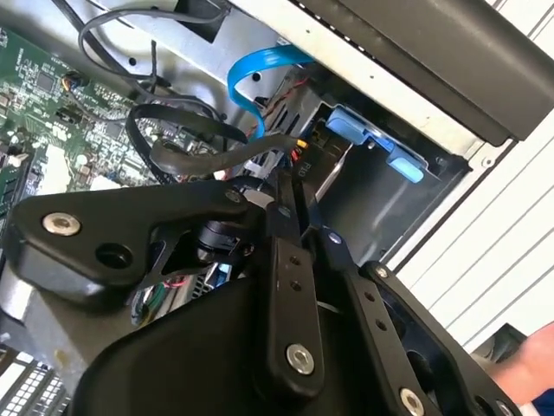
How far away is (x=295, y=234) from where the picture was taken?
4.44 inches

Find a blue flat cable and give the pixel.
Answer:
(258,67)

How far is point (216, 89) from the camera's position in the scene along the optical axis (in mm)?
275

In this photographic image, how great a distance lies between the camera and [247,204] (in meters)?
0.112

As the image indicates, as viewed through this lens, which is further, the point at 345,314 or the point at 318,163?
the point at 318,163

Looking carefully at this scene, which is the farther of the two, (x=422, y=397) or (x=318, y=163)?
(x=318, y=163)

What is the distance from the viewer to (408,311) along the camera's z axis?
0.102 metres

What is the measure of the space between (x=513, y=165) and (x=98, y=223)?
350 mm

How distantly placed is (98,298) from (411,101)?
118 mm

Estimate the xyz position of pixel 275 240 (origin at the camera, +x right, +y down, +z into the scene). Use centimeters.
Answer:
(0.0, 1.0, 10.0)

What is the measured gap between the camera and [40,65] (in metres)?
0.262

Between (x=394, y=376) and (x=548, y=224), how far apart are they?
361 mm

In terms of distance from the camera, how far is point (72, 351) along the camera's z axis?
0.204 feet

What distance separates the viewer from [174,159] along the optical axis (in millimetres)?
113

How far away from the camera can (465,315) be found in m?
0.387

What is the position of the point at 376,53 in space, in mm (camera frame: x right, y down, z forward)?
(36, -54, 120)

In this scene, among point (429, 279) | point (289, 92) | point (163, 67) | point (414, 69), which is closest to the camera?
point (414, 69)
